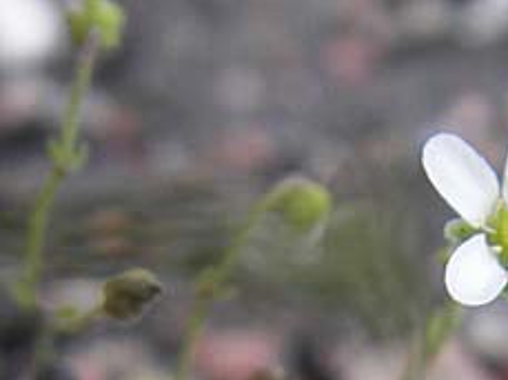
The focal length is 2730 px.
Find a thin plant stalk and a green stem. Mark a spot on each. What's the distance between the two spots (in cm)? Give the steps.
Thin plant stalk: pixel (56, 174), depth ≈ 11.9 cm
Green stem: pixel (185, 365), depth ≈ 12.9 cm
Gap in the image plane ≈ 1.0 cm
Depth gap = 12.9 - 11.9 = 1.0 cm
Distance = sqrt(gap in the image plane^2 + depth gap^2) = sqrt(1.0^2 + 1.0^2) = 1.4 cm
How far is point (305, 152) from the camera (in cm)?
23.2
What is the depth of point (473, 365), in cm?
20.3
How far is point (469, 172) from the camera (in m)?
0.11
